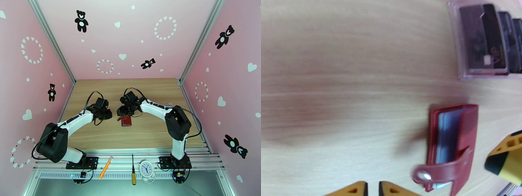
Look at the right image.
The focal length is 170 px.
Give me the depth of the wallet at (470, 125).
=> 6.0 in
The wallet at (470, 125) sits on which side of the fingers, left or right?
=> right
